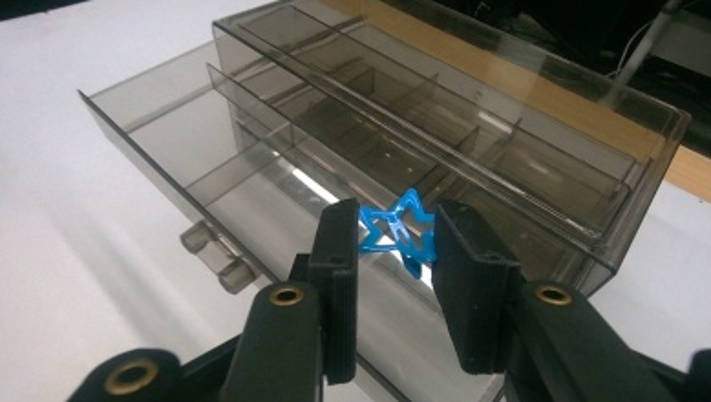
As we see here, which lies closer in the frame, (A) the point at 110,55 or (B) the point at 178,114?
(B) the point at 178,114

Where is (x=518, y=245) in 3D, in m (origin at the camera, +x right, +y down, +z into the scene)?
(0.072, 0.020, 0.175)

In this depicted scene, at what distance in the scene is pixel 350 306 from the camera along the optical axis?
7.1cm

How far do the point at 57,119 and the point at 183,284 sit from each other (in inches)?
7.88

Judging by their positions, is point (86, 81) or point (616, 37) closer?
point (86, 81)

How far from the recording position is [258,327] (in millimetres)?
60

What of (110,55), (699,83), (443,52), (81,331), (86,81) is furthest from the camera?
(699,83)

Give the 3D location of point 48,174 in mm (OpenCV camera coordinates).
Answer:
(-221, -19, 283)

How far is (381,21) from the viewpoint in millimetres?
290

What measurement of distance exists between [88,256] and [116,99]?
0.346 ft

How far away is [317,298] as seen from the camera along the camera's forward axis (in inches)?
2.64

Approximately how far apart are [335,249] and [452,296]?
2.7 cm

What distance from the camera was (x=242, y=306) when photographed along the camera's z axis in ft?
0.756

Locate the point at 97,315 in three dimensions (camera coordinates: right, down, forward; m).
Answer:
(-0.144, 0.064, 0.219)

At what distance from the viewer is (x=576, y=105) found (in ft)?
0.746

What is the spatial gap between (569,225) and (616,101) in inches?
4.28

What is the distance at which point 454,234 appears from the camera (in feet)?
0.272

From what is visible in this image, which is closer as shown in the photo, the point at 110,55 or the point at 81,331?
the point at 81,331

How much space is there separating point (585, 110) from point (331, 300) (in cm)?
21.7

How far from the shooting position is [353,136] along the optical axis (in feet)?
0.701

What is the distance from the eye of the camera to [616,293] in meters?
0.259

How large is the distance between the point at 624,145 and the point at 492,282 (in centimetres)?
19.6

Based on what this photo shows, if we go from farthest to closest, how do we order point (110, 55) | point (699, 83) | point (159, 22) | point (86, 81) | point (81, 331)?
point (699, 83), point (159, 22), point (110, 55), point (86, 81), point (81, 331)
